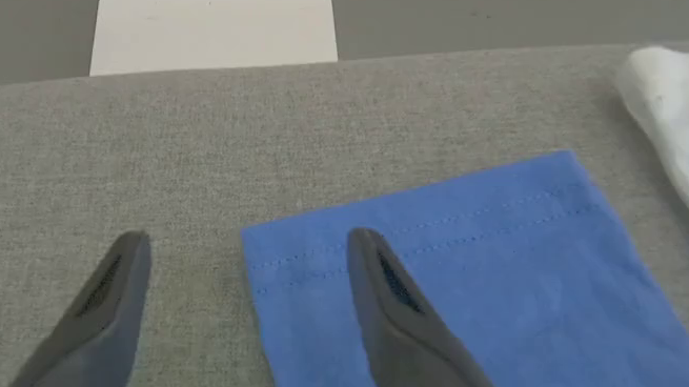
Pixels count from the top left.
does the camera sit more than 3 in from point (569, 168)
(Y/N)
Y

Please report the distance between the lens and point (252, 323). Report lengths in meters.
0.150

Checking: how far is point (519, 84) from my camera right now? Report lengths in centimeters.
20.7

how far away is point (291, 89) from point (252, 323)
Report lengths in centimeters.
9.4

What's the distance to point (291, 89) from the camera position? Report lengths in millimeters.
201

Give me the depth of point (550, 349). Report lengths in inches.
6.1

